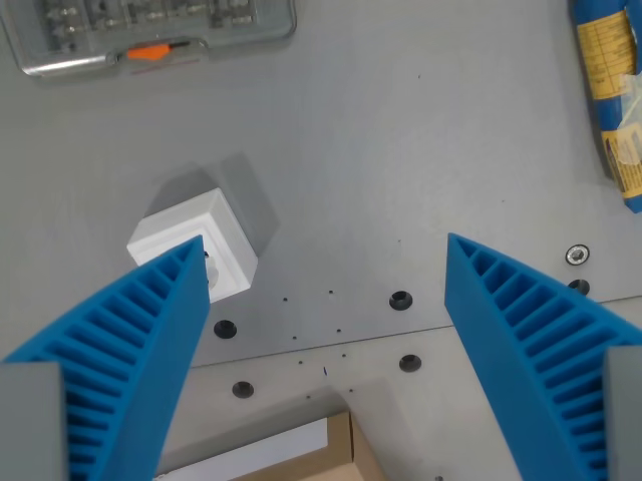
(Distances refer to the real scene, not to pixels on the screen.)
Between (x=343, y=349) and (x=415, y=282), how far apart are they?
0.270ft

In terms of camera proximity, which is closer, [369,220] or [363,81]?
[363,81]

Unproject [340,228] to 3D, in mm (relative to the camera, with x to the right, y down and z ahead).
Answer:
(12, -13, 444)

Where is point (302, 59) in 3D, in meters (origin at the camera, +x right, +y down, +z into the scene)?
(-0.014, -0.121, 0.391)

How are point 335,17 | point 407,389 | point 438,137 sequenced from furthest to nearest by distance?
point 407,389, point 438,137, point 335,17

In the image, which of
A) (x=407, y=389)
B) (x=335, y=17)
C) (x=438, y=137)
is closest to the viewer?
(x=335, y=17)

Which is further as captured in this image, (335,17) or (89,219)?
(89,219)

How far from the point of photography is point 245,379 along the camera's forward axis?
1.646ft

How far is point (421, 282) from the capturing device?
464mm

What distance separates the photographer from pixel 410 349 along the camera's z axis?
49.1cm

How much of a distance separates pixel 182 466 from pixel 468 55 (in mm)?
414

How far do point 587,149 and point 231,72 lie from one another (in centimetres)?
24.7

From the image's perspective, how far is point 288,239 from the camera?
447 millimetres

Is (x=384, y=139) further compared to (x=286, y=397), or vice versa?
(x=286, y=397)

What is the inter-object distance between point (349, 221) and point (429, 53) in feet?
0.418

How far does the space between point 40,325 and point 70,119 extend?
0.560 ft

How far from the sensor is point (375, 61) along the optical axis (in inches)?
15.46

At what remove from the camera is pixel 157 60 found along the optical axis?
390mm

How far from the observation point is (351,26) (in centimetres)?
38.3

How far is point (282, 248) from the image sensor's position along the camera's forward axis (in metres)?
0.450

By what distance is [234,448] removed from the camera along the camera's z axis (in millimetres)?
534

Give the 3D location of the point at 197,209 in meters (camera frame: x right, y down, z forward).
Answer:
(-0.084, -0.025, 0.403)

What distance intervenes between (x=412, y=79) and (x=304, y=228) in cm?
12.9
